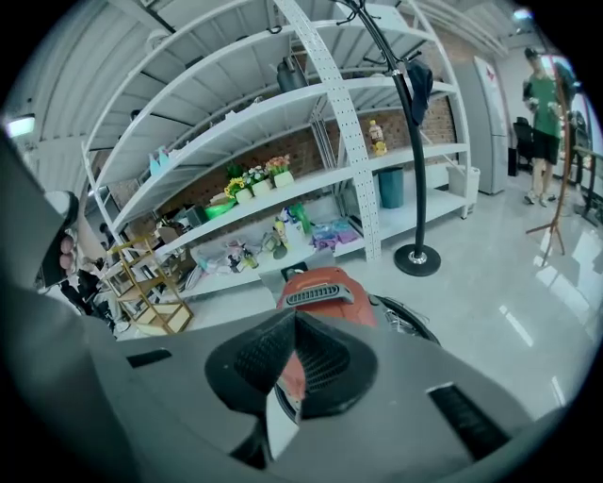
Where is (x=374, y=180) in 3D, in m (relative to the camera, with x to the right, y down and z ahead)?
(0.552, -0.442, 0.931)

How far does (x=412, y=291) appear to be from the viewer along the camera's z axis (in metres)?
0.605

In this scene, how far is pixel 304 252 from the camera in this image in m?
0.937

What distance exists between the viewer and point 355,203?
1.308 meters

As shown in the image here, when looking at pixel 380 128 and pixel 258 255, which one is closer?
pixel 380 128

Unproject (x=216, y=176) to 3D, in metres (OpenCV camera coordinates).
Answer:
(-0.804, -0.621, 1.203)

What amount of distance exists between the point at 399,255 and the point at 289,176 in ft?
2.902

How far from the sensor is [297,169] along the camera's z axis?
1224 mm

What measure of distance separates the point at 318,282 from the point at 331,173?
0.555 m

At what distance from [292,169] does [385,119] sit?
1.063 m

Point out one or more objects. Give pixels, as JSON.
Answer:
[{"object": "vacuum cleaner", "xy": [324, 282]}]

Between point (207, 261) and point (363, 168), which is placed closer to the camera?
point (363, 168)

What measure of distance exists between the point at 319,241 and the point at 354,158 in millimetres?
513

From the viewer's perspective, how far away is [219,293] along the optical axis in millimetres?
1185

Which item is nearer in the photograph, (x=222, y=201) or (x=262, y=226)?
(x=222, y=201)

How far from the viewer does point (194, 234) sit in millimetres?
772

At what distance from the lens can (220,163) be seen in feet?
3.578

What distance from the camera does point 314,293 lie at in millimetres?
264
